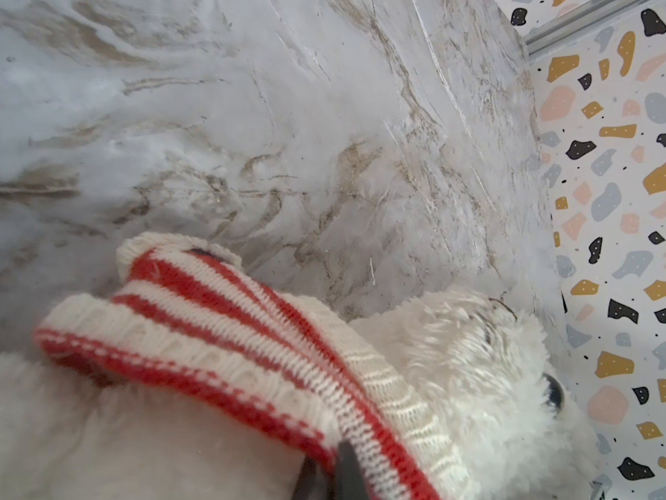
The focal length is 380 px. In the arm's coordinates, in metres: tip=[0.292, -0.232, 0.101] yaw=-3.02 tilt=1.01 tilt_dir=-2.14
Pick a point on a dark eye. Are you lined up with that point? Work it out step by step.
Dark eye: at (554, 393)
Where the gripper would land if lowered vertically: (167, 428)
Offset right in the image ~ 0.101 m
Offset up in the image ~ 0.012 m
Image right, in the arm's axes = (cos(yaw), sin(yaw)) = (cos(-3.02), sin(-3.02)) = (-0.993, -0.121)
Image up, in the arm's axes = (-sin(yaw), cos(yaw)) = (0.121, -0.993)
Move = offset right * image right + offset up * image up = 0.101 * (-0.993, -0.121) + 0.012 * (0.121, -0.993) = (-0.099, -0.024) m
Target = tip + move = (0.292, -0.232) + (-0.099, -0.024) = (0.193, -0.256) m
Length of the move = sqrt((-0.099)**2 + (-0.024)**2) = 0.102 m
Lined up (within 0.02 m)? 0.102 >= 0.02, so no
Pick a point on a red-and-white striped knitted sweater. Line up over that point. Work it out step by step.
Red-and-white striped knitted sweater: at (195, 330)
Where the gripper would land if lowered vertically: (167, 428)
Offset right in the image ~ -0.024 m (measured in the arm's xy plane; from this camera angle, the point appears right of the landing spot)
Offset up in the image ~ 0.033 m
Image right, in the arm's axes = (cos(yaw), sin(yaw)) = (cos(-3.02), sin(-3.02)) = (-0.993, -0.121)
Image up, in the arm's axes = (-sin(yaw), cos(yaw)) = (0.121, -0.993)
Move = offset right * image right + offset up * image up = -0.024 * (-0.993, -0.121) + 0.033 * (0.121, -0.993) = (0.028, -0.030) m
Target = tip + move = (0.292, -0.232) + (0.028, -0.030) = (0.320, -0.262) m
Length of the move = sqrt(0.028**2 + (-0.030)**2) = 0.041 m
Lined up to begin with (within 0.02 m)? 0.041 >= 0.02, so no
